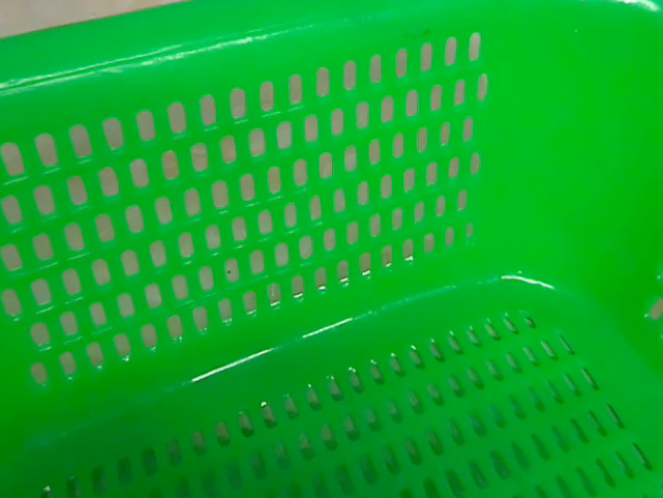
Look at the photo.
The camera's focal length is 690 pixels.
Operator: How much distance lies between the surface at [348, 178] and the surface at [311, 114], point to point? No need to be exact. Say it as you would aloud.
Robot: Twenty-three millimetres
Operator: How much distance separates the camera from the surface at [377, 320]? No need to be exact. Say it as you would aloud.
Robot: Two hundred sixteen millimetres
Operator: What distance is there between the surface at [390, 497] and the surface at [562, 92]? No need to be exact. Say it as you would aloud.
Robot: One hundred twelve millimetres
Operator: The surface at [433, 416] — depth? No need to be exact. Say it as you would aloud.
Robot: Two hundred millimetres
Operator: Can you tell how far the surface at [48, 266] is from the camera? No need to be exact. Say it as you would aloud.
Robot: One hundred seventy millimetres
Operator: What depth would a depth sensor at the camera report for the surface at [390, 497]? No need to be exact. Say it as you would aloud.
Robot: One hundred eighty-eight millimetres
